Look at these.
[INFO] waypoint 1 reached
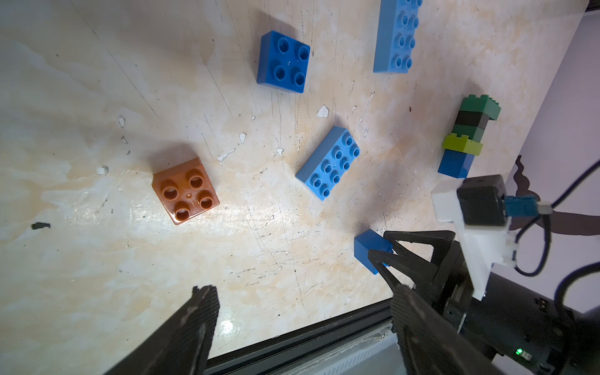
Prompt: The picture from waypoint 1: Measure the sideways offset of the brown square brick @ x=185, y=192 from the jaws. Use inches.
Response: 3.1 inches to the left, approximately.

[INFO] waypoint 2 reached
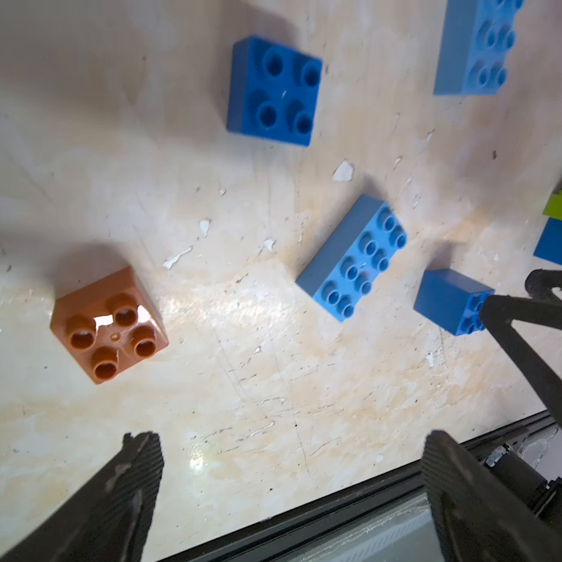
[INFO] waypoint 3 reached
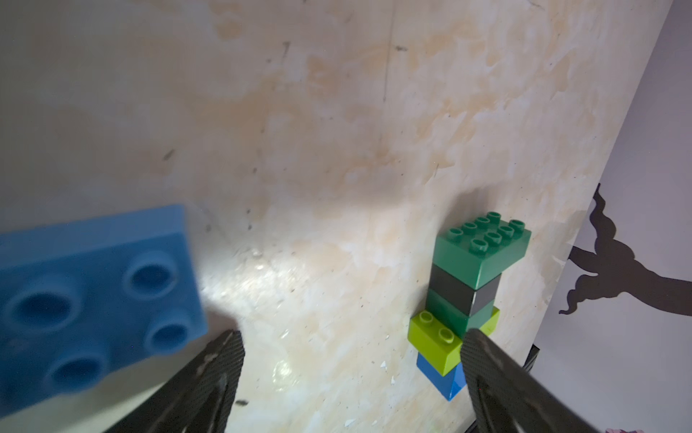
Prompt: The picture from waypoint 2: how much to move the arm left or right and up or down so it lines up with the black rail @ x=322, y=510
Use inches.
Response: 1.3 inches to the right and 9.1 inches down in the end effector's frame.

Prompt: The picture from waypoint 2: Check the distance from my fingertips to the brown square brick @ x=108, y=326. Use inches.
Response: 3.2 inches from the fingertips.

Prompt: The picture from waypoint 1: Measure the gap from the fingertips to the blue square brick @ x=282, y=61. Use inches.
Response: Distance is 5.5 inches.

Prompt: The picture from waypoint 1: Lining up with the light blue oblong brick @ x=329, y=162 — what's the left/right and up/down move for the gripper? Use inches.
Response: The offset is 1.0 inches to the right and 0.5 inches up.

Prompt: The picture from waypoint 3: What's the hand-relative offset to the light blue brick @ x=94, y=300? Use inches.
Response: That's 2.2 inches to the left, 1.8 inches up and 0.9 inches back.

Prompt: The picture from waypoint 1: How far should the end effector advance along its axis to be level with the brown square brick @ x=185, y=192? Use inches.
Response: Around 2.3 inches to go.

